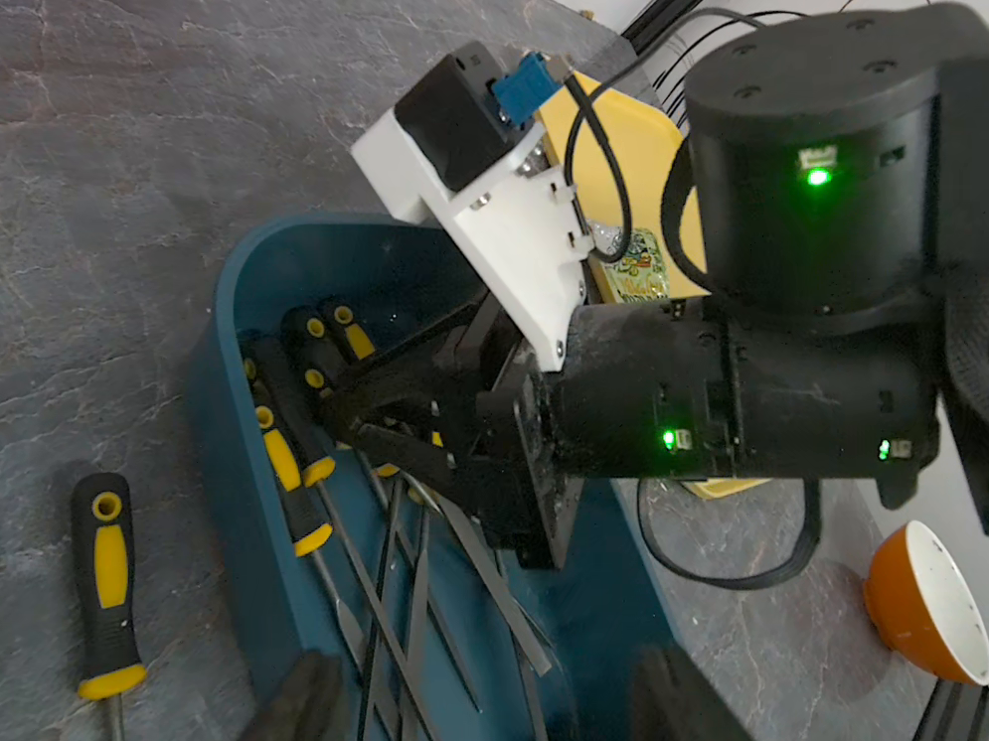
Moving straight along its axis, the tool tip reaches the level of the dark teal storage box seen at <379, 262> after 22 cm.
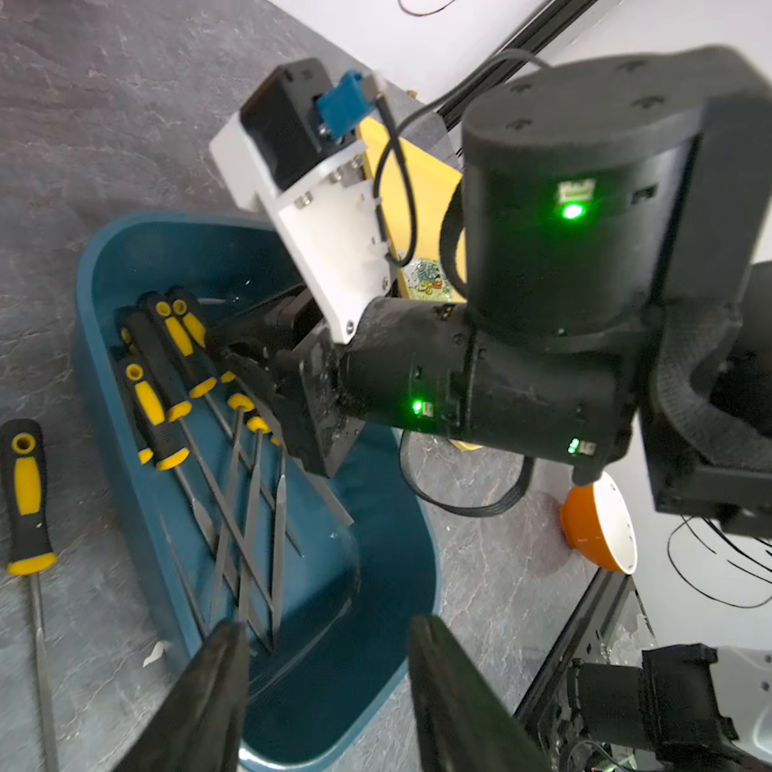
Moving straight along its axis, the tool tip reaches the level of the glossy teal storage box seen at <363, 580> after 15 cm.
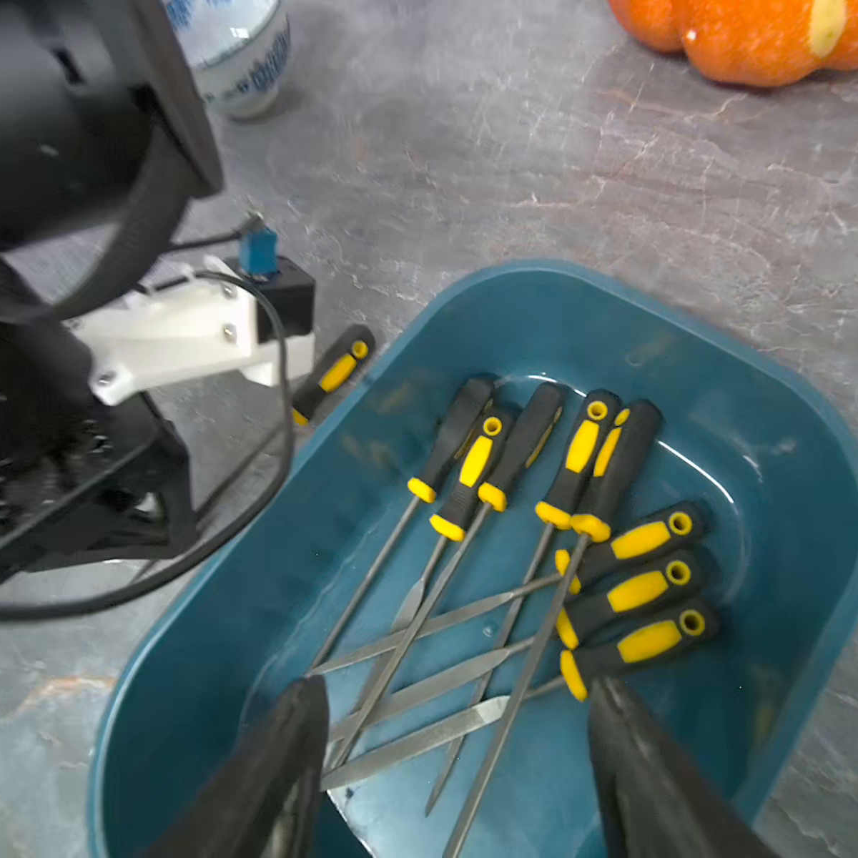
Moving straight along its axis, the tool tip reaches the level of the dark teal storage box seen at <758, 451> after 10 cm.
